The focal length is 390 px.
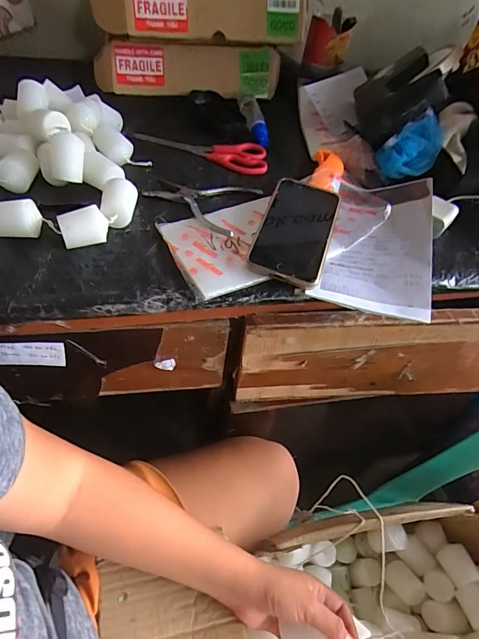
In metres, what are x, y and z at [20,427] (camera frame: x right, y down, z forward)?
(-0.161, 0.079, 0.267)

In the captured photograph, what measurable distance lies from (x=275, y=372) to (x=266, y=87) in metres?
0.548

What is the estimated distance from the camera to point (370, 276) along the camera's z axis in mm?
439

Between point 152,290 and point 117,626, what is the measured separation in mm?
333

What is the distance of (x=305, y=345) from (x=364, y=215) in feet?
0.591

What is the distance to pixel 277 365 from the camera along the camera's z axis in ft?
1.511

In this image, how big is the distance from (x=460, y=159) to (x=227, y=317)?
1.288ft

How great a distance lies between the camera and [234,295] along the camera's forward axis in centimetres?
39.5

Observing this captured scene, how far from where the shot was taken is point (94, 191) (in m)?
0.468

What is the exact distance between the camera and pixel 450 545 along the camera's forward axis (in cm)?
53.2

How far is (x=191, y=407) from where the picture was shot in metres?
0.555

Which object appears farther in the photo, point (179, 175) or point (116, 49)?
point (116, 49)

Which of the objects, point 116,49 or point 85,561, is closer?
point 85,561

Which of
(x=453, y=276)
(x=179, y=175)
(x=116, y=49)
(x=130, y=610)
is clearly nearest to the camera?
(x=130, y=610)

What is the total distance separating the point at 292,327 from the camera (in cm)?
42.4

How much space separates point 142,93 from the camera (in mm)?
644

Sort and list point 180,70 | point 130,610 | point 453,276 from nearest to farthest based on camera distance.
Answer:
1. point 130,610
2. point 453,276
3. point 180,70

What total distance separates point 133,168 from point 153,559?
458 millimetres

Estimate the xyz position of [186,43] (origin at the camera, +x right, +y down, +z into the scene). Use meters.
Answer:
(-0.085, -0.421, 0.617)

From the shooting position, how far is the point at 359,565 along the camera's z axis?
54.7 centimetres

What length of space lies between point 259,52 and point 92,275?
51.0 cm

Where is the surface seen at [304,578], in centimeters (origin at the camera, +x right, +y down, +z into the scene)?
(6.6, 26.6, 38.6)
